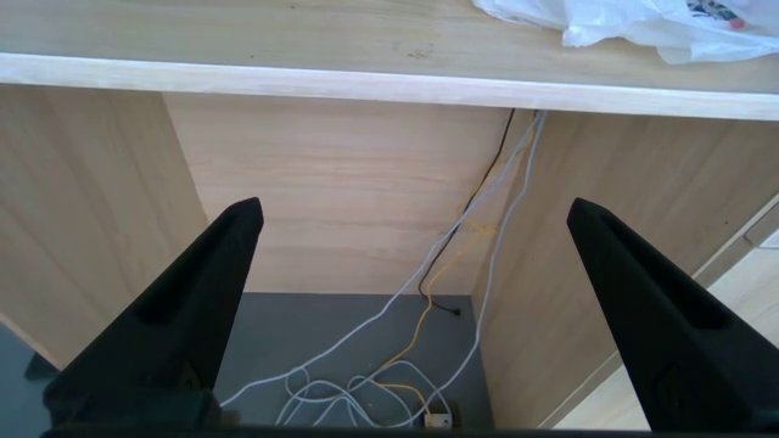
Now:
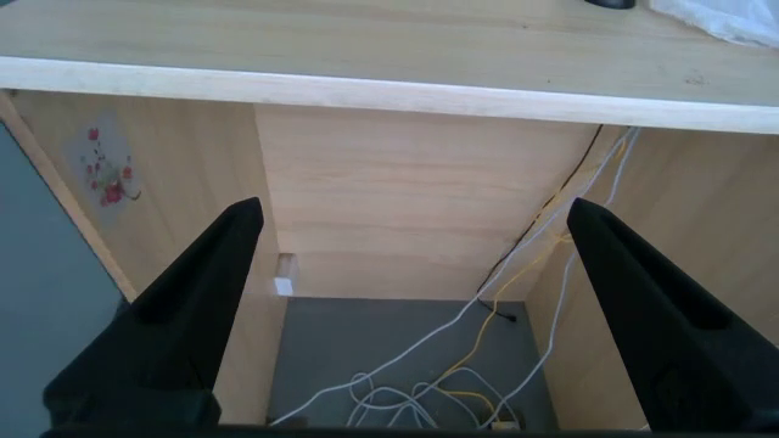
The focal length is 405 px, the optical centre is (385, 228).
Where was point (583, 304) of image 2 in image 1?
[510, 296]
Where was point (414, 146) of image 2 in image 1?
[329, 138]
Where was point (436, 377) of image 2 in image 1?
[373, 370]
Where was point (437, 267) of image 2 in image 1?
[375, 260]
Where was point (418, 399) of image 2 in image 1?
[352, 392]
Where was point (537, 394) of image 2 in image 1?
[472, 387]
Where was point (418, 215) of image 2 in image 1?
[346, 208]
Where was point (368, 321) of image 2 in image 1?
[309, 314]
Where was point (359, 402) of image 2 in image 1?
[293, 395]
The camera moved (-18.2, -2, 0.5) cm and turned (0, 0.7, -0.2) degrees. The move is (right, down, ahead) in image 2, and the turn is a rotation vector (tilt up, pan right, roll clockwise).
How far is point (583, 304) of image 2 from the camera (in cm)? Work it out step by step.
Same point in image 1: (510, 296)
Lens distortion: small
Without the rotation = (510, 296) rotated by (0, -0.7, 0.2) degrees = (504, 296)
Shift in x = 504 - 583 = -79 px
Pixels from centre = 504 - 385 = 119 px
Depth = (focal length * move right - pixels from centre * move ahead) / shift = (405 * (-18.2) - 119 * 0.5) / (-79) = (-7371 - 59.5) / (-79) = -7430.5 / (-79) = 94.1 cm
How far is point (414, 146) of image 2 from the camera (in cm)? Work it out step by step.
Same point in image 1: (329, 138)
Lens distortion: small
Without the rotation = (329, 138) rotated by (0, -0.7, 0.2) degrees = (324, 138)
Shift in x = 324 - 414 = -90 px
Pixels from centre = 324 - 385 = -61 px
Depth = (focal length * move right - pixels from centre * move ahead) / shift = (405 * (-18.2) - (-61) * 0.5) / (-90) = (-7371 - (-30.5)) / (-90) = -7340.5 / (-90) = 81.6 cm
